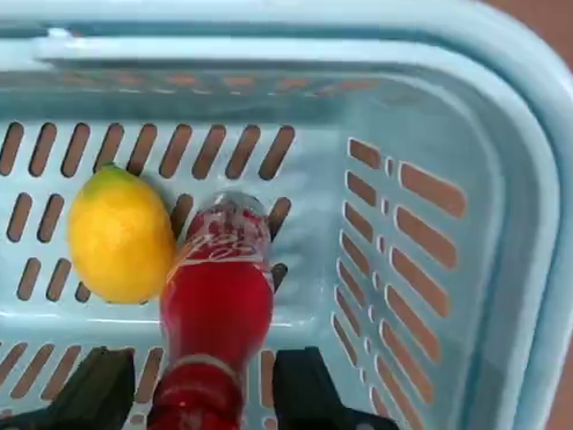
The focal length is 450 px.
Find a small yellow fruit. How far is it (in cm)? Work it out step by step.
Location: (121, 235)
Edge pixels: (96, 293), (144, 182)
Span in pixels = √((144 - 96)² + (293 - 182)²) = 121 px
Actual span ≈ 7.3 cm
Distance = focal length × actual span / span in pixels = 450 × 7.3 / 121 = 27.1 cm
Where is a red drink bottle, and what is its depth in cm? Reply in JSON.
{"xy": [211, 321], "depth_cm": 16.8}
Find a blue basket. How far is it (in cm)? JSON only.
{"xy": [207, 4], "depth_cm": 10.1}
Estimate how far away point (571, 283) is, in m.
0.119
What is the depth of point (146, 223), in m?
0.258
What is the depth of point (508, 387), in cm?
13.1
